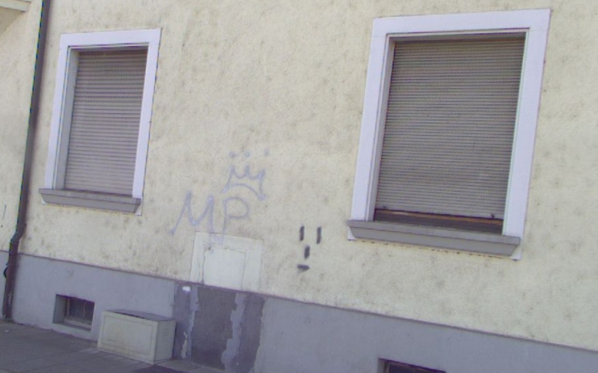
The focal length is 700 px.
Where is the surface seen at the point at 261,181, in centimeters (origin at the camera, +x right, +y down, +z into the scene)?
(-40, -5, 741)

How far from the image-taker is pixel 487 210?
266 inches

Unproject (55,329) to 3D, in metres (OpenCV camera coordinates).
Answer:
(-2.94, 1.67, 8.15)

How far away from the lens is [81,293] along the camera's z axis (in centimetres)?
806

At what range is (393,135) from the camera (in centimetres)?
714

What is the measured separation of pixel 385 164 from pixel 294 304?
1.59 meters

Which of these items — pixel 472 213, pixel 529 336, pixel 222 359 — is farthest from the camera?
pixel 222 359

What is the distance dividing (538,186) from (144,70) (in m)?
4.49

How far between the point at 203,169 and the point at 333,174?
1.48 meters

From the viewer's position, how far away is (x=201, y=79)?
307 inches

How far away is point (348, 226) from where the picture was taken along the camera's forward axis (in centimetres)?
703

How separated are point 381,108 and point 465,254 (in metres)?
1.55

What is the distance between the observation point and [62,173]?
8.58 meters

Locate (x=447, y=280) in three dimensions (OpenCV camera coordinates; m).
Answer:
(1.32, 0.83, 6.63)

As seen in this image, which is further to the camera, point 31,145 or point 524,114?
point 31,145

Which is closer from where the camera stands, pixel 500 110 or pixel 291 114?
pixel 500 110

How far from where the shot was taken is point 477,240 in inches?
254

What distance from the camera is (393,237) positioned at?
6.76m

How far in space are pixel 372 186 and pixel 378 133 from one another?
50cm

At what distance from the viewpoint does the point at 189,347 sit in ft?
24.4

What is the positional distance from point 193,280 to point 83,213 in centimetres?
174

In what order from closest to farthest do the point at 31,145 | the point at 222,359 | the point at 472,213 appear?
the point at 472,213 → the point at 222,359 → the point at 31,145

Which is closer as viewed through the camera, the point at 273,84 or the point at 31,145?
the point at 273,84
